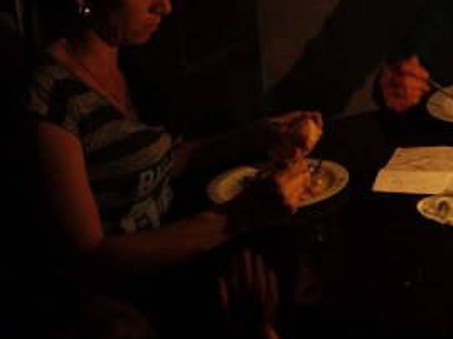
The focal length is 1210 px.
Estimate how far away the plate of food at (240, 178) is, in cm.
205.5
